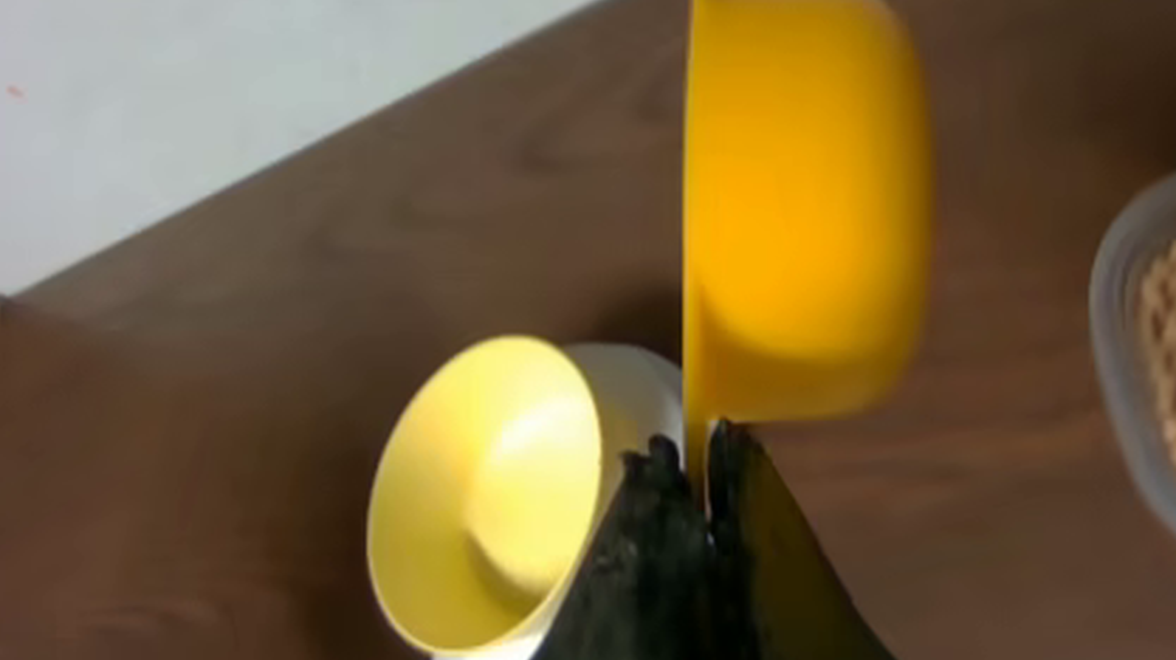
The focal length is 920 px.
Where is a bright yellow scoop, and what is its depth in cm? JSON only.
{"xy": [810, 145], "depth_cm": 10.2}
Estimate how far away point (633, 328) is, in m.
0.458
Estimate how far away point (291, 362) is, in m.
0.604
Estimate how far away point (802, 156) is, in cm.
10.1
